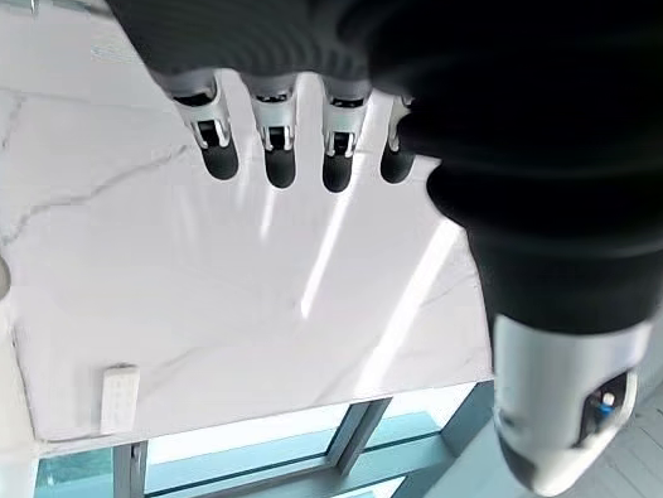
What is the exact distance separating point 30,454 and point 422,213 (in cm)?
97.9

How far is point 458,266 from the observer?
105.0 cm

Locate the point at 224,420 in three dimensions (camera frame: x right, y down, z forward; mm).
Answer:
(-291, 468, 1052)

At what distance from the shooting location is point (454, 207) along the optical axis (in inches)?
2.51

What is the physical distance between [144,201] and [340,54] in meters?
0.64

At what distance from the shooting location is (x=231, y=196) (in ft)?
2.24

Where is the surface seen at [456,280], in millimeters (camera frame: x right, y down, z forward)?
(351, 89, 1087)

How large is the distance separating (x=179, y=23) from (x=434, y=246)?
94.4 cm

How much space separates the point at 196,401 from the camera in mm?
958

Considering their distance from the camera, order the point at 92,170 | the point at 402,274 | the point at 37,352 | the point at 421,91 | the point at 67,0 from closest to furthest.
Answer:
the point at 421,91
the point at 67,0
the point at 92,170
the point at 37,352
the point at 402,274

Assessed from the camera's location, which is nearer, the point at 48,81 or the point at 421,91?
the point at 421,91

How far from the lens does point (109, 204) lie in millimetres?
616

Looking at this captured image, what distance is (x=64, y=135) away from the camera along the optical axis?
54.4 cm

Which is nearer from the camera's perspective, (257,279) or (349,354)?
(257,279)

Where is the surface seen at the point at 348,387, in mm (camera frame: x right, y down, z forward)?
(52, 434, 1200)

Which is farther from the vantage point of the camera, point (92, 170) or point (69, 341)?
point (69, 341)

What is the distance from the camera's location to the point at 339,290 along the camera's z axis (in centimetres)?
92.6

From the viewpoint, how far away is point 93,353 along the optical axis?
758 mm

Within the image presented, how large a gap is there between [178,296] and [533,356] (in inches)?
30.51

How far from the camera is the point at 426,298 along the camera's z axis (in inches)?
42.57

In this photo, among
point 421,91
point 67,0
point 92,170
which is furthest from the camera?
point 92,170

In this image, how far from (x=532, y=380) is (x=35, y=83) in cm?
63.4

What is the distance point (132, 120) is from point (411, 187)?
1.700 feet
